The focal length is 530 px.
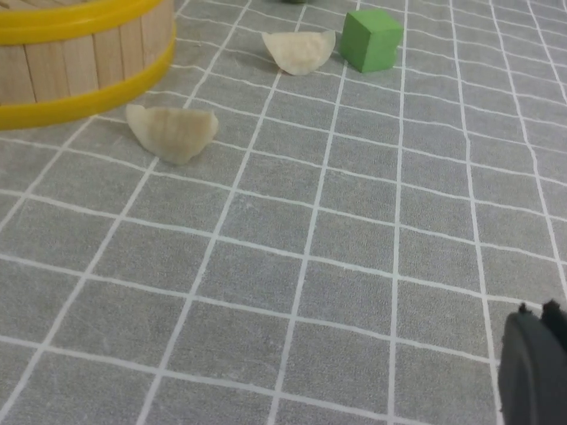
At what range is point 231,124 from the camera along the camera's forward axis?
361 millimetres

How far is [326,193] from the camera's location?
12.64 inches

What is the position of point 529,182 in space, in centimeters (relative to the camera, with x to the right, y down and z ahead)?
(16.8, -2.1, 35.9)

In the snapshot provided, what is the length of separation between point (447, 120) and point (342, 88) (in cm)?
8.5

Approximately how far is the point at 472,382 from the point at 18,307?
0.661ft

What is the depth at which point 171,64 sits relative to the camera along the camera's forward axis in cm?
40.8

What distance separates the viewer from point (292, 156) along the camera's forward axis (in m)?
0.344

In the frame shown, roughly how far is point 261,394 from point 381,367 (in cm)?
5.5

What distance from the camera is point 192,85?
38.9 centimetres

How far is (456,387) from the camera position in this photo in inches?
9.20

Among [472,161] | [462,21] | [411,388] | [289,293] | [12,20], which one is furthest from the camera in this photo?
[462,21]

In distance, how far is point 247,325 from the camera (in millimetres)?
244

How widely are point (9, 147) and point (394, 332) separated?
235 millimetres

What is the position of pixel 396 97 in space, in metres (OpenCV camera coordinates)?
(0.089, -0.091, 0.420)

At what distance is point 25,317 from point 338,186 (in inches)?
7.11

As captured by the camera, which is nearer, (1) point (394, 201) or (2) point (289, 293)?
(2) point (289, 293)

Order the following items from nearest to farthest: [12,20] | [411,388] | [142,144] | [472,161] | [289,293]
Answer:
[411,388] → [289,293] → [12,20] → [142,144] → [472,161]

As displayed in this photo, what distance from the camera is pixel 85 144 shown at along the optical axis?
0.322 m

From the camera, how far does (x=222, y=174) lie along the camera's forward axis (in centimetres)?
32.1

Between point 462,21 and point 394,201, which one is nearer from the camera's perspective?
point 394,201

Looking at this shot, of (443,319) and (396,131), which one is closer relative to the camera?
(443,319)

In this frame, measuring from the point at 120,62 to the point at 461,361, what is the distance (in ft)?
0.866

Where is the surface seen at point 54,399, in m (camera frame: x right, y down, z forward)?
(-0.087, 0.071, 0.208)
